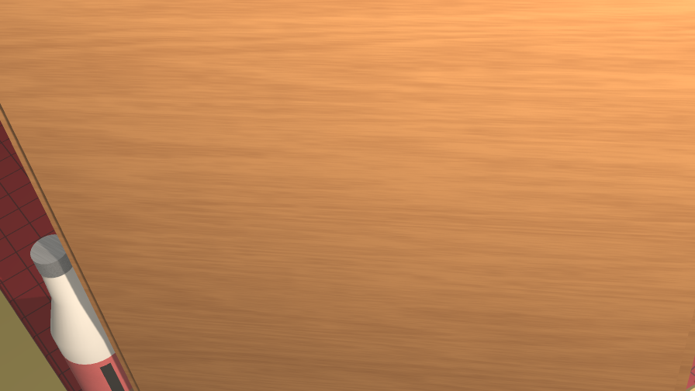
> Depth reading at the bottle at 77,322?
0.805 metres
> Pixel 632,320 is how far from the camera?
0.664 metres
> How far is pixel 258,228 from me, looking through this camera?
0.657 metres
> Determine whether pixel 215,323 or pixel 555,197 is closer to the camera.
Pixel 555,197
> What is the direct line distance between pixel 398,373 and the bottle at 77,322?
0.265 metres
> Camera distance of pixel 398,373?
0.760 metres
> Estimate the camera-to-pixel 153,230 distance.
0.677 metres
